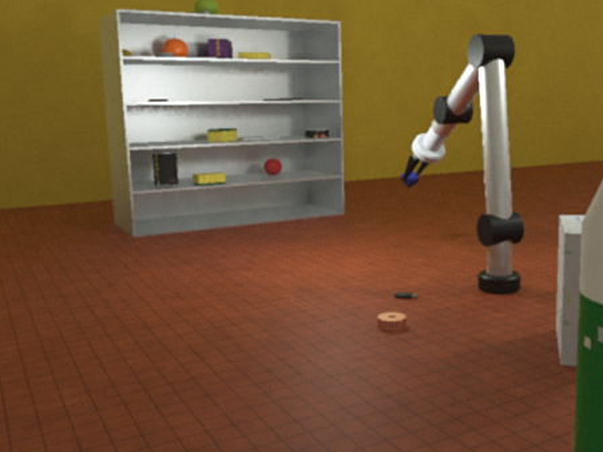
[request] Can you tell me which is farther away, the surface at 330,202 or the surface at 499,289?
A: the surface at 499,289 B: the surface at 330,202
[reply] B
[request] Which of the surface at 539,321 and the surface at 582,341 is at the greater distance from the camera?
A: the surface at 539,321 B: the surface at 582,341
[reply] A
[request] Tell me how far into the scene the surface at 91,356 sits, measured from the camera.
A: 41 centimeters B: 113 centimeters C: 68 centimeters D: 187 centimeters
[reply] B
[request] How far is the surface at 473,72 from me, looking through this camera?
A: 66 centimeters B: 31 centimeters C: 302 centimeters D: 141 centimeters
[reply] D
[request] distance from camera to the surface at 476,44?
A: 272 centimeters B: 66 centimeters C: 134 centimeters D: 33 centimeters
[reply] C
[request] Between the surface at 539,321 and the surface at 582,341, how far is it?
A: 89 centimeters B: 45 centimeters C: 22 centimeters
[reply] A
